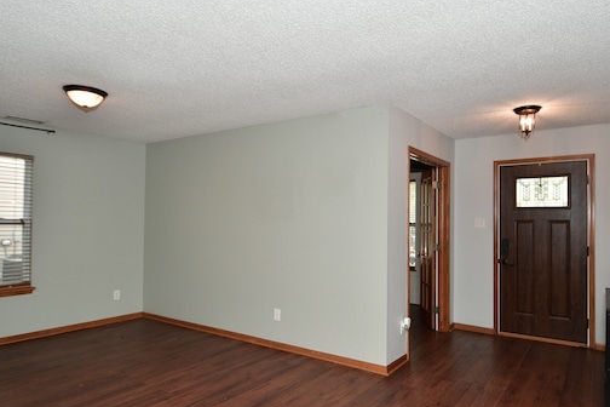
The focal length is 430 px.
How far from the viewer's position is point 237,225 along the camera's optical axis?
4957mm

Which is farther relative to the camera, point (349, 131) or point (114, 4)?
point (349, 131)

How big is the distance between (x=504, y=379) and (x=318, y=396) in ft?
5.33

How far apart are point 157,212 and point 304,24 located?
165 inches

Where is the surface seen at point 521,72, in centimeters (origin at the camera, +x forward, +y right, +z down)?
(300, 153, -92)

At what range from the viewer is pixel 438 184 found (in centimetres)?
515

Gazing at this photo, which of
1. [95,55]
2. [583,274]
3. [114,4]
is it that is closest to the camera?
[114,4]

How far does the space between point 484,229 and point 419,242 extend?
1.00 m

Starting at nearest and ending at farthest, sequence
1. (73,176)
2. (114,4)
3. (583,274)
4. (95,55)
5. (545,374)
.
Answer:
(114,4) < (95,55) < (545,374) < (583,274) < (73,176)

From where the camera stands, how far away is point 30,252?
4879 mm

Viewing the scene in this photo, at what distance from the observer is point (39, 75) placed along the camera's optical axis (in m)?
3.29

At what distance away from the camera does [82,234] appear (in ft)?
17.6

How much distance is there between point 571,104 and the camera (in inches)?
147

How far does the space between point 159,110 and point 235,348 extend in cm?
255

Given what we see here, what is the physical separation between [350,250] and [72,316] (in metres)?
3.59

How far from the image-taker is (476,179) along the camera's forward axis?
17.0ft

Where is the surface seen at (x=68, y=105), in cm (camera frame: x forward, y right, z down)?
(415, -223, -91)

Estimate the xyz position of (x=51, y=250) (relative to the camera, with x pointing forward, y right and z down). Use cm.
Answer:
(506, -295, 55)

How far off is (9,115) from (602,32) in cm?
513

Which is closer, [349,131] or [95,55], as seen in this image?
[95,55]

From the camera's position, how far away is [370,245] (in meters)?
3.85

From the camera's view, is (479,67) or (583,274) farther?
(583,274)

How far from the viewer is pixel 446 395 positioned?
3214 millimetres
